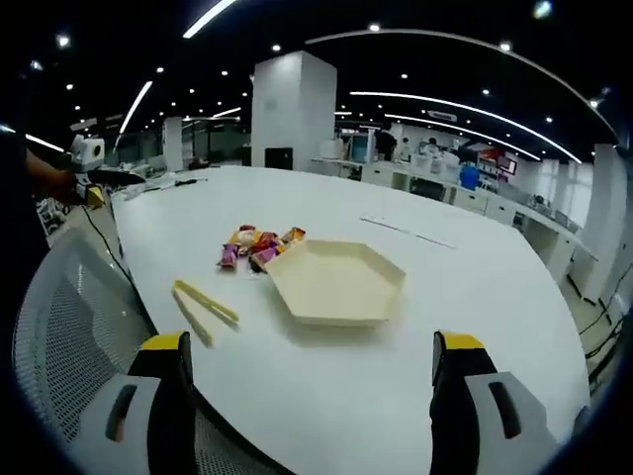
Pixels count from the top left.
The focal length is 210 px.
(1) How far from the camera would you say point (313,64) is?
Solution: ~2.29 meters
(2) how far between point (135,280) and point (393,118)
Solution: ~6.85 meters
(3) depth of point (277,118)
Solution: ~2.70 meters
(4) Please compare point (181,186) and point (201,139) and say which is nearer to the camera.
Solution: Point (181,186)
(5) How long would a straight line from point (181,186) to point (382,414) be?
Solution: ~1.32 meters
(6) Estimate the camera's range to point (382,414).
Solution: ~0.14 meters
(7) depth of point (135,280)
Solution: ~0.28 meters
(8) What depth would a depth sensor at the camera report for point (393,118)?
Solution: ~5.21 meters
